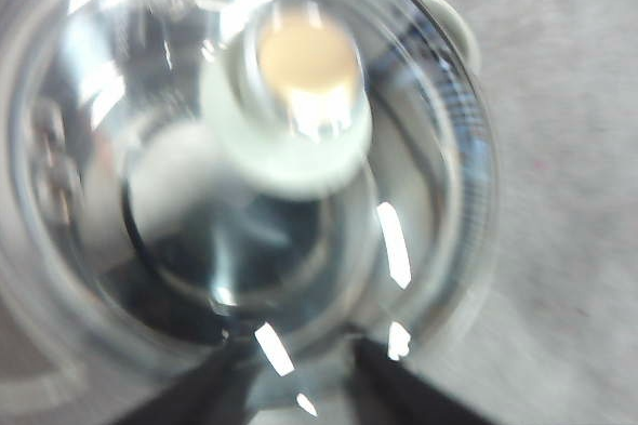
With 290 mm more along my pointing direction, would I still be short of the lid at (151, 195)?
Nope.
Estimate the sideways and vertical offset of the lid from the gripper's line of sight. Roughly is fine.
80 mm to the left, then 1 mm up.
